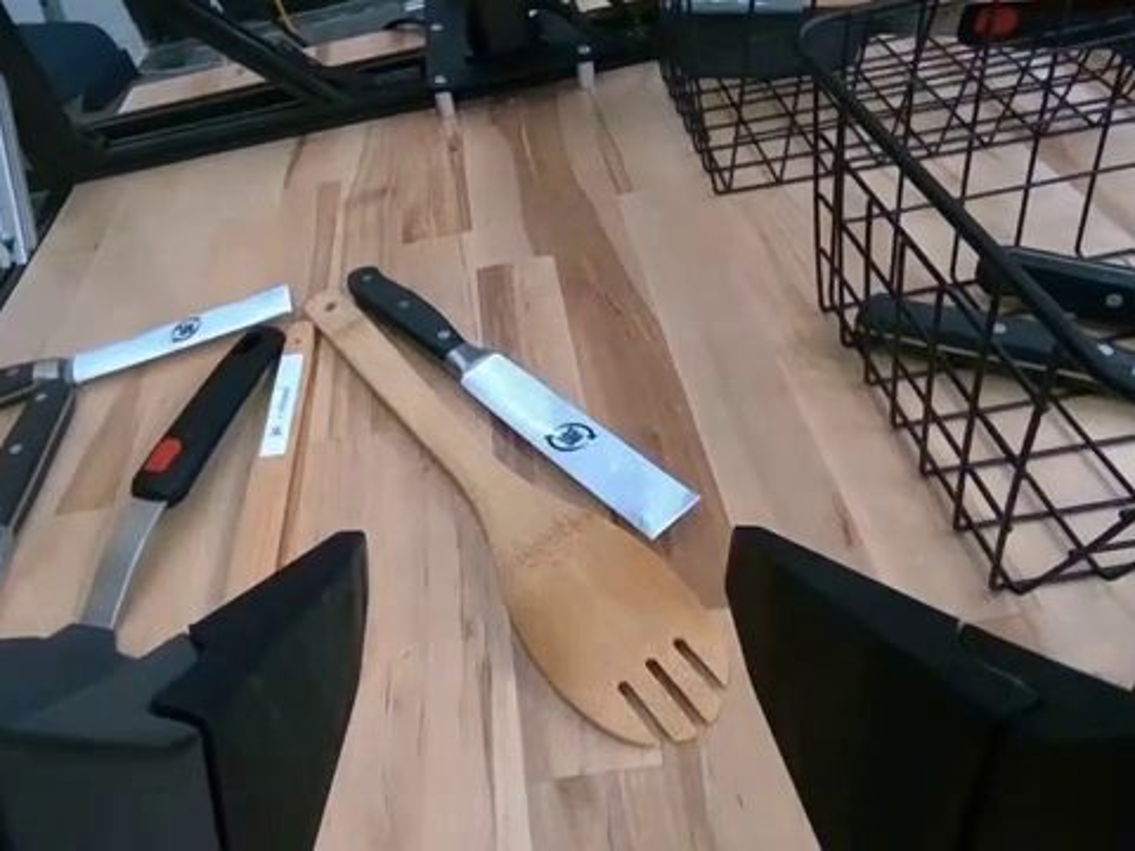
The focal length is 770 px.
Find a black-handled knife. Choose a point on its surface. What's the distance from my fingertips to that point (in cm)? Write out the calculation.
Where the fingertips would meet: at (562, 557), depth ≈ 10.9 cm
Black-handled knife: at (166, 476), depth ≈ 33.6 cm
Forward = object depth - fingertip depth = 33.6 - 10.9 = 22.7 cm
Right of the fingertips ≈ -15.2 cm
Down from the fingertips ≈ 0.3 cm
Total distance = √(forward² + right² + down²) = √(22.7² + (-15.2)² + 0.3²) = 27.3 cm
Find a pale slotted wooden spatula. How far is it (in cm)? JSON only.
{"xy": [611, 622], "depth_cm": 27.1}
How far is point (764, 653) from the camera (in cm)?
9.5
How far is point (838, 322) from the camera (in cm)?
35.6
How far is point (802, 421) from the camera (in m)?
0.32
